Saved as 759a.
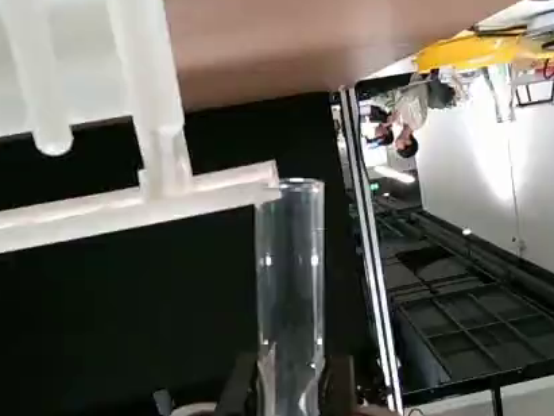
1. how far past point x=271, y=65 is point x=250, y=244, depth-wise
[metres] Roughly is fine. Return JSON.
{"result_m": 0.8}
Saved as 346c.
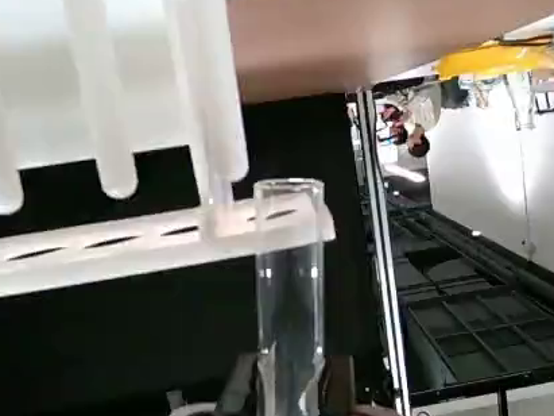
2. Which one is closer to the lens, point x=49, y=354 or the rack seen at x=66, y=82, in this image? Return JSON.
{"result": "rack seen at x=66, y=82"}
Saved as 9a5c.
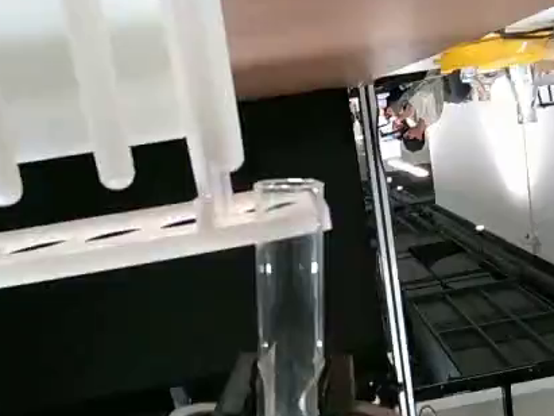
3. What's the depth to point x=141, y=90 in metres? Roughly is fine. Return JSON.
{"result_m": 0.2}
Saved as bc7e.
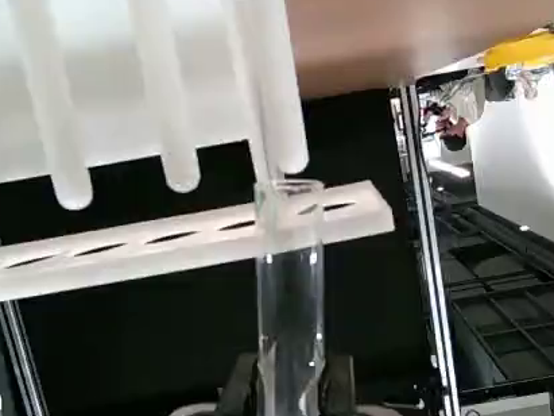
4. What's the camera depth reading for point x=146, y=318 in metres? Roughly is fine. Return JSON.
{"result_m": 1.5}
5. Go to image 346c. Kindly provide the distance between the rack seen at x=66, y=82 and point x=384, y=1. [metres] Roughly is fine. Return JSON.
{"result_m": 0.2}
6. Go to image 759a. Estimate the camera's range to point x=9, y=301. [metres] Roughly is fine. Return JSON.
{"result_m": 1.4}
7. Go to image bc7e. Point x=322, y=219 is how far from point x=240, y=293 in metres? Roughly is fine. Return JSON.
{"result_m": 1.3}
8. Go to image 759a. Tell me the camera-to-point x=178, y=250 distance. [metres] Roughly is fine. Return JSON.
{"result_m": 1.4}
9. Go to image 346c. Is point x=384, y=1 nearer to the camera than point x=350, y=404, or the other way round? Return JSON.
{"result": "point x=350, y=404"}
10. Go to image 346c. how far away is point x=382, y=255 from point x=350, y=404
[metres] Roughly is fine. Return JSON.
{"result_m": 1.3}
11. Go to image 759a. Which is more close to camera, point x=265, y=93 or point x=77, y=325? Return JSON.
{"result": "point x=265, y=93"}
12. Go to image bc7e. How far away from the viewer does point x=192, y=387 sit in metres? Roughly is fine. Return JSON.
{"result_m": 1.5}
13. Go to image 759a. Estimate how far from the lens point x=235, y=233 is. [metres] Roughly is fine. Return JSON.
{"result_m": 1.4}
